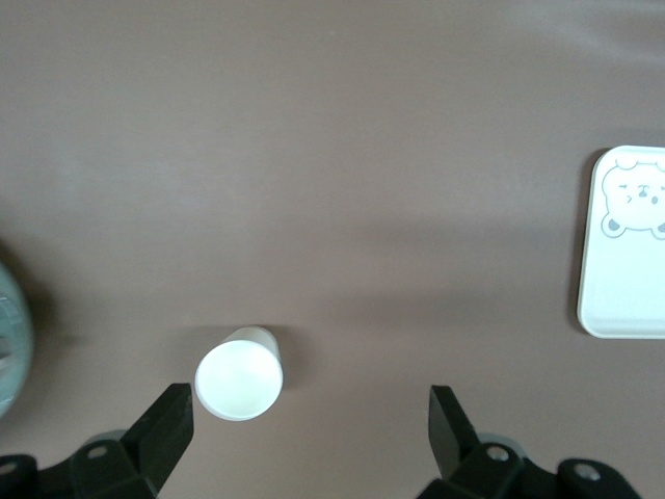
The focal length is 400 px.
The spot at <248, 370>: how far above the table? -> It's 8.4 cm up.
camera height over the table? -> The camera is at 44.3 cm.
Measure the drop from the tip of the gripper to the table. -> The drop is 28.7 cm.
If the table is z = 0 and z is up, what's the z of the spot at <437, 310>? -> It's 0.0 cm up.
